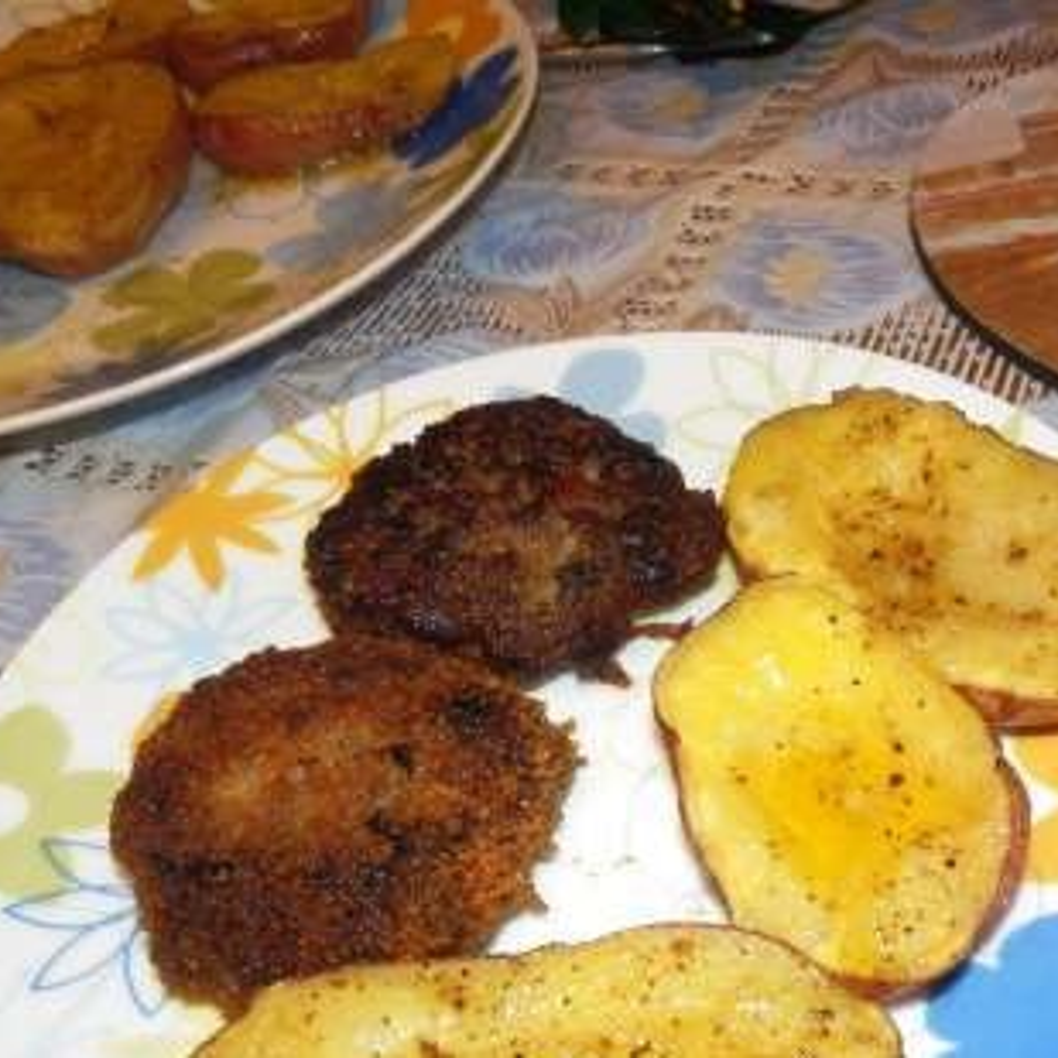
- Please tell me the depth of the baked potato half at column 960, row 549 as seen from the camera.
- 17.5 inches.
- Estimate how far the baked potato half at column 960, row 549 lies from the spot at column 710, row 59 in the physical scene.
- 9.9 inches.
- Find which of the breaded fried patty at column 337, row 813 and the spot at column 494, row 299 lies farther from the camera.
- The spot at column 494, row 299.
- what is distance between the breaded fried patty at column 337, row 813 and the roasted potato slice at column 573, row 1008
- 2.3 inches.
